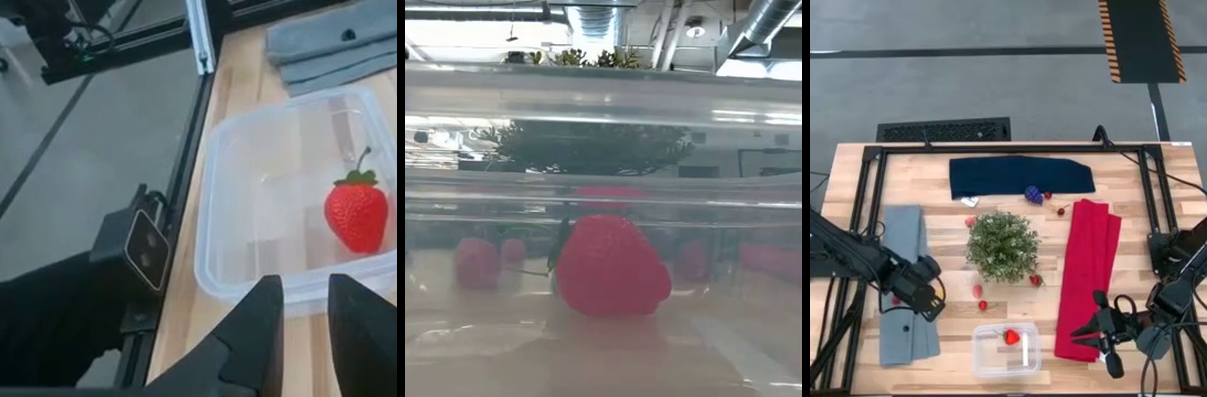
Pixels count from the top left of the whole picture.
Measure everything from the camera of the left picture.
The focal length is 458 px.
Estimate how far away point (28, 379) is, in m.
0.391
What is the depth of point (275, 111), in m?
0.343
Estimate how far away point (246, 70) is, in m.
0.529
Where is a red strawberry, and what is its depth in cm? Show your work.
Location: (358, 215)
Endpoints: (324, 215), (385, 195)
Size in the image = sqrt((385 - 324)^2 + (215 - 195)^2) = 64 px
Real size ≈ 3.8 cm
Depth = focal length * real size / size in the image = 458 * 3.8 / 64 = 27.2 cm
